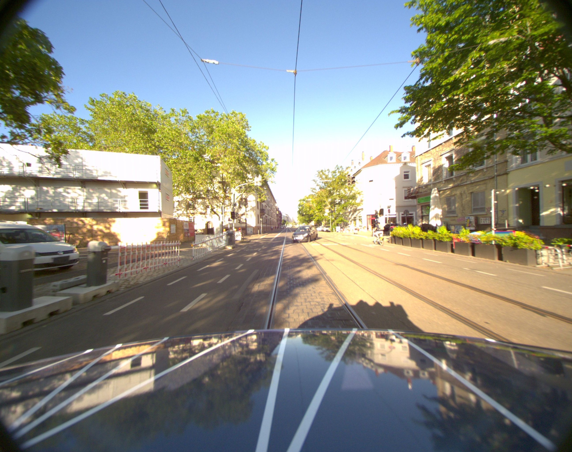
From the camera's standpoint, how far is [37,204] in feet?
55.9

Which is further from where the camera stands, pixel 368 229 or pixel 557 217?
pixel 368 229

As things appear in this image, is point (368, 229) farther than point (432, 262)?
Yes

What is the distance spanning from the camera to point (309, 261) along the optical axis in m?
9.11

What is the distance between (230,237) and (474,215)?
19.4m

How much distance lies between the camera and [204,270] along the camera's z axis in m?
8.54

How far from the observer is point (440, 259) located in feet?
29.1

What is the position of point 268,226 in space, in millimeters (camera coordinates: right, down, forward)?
(-5930, -389, 63016)

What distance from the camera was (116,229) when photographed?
17937 mm

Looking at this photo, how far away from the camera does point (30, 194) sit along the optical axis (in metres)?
16.9

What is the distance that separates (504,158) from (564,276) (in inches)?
455

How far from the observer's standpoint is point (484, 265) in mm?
7500

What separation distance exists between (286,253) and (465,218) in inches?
611

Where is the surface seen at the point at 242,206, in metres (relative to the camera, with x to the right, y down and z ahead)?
(-9.27, -4.41, 41.46)

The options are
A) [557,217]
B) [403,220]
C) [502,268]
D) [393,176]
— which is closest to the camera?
[502,268]

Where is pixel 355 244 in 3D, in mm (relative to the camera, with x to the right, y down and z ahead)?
(5499, 1298, 16140)

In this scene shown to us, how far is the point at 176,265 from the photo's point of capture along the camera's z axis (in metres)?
8.68

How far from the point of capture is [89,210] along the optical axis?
18194 millimetres

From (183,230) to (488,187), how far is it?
2789 centimetres

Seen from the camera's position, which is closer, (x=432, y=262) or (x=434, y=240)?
(x=432, y=262)

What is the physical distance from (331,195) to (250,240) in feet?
71.2

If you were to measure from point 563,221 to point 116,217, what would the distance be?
105 ft

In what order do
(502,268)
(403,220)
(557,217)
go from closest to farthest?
(502,268) < (557,217) < (403,220)
